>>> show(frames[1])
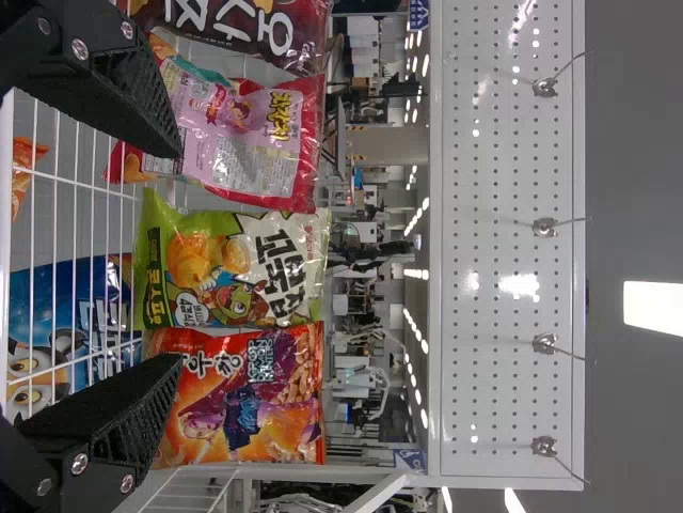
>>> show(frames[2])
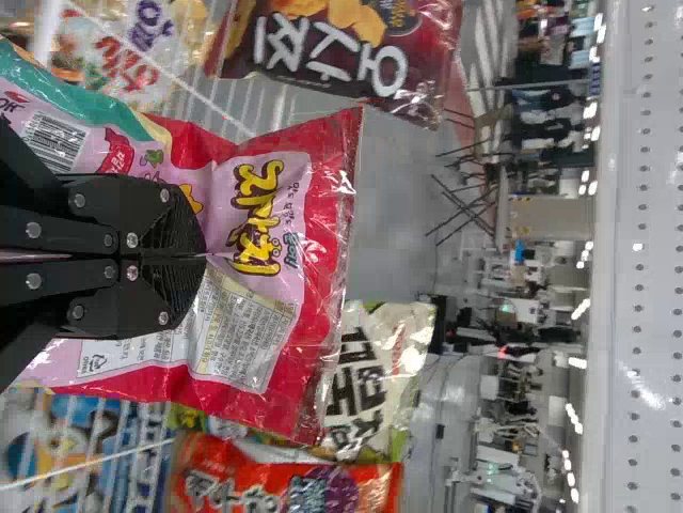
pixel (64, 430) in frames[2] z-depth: 42.1 centimeters
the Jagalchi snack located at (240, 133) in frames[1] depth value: 48.7 centimeters
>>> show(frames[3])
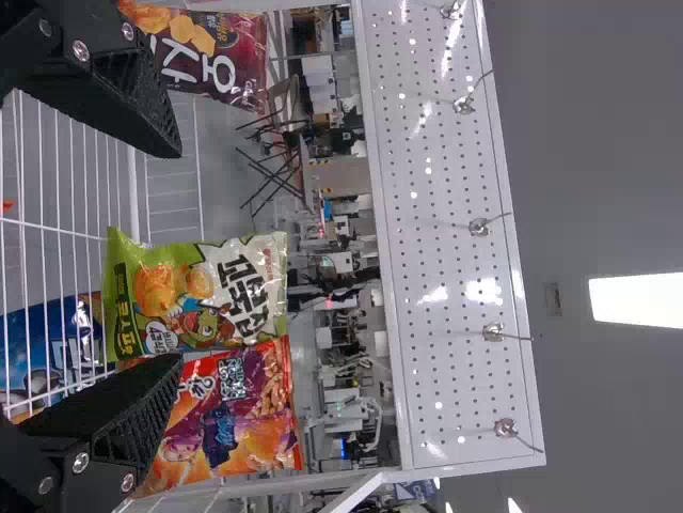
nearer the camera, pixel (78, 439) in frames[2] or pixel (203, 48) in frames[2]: pixel (78, 439) in frames[2]
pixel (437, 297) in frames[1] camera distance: 52.2 centimeters
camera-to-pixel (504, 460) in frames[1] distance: 51.1 centimeters
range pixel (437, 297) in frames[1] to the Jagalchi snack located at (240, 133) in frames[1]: 30.7 centimeters
